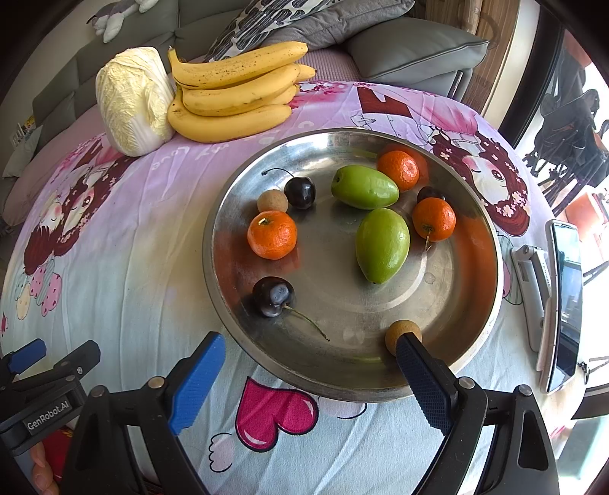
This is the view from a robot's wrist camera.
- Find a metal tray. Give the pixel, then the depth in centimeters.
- (491, 305), 12.8 cm
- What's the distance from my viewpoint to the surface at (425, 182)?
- Its depth is about 20.1 cm.
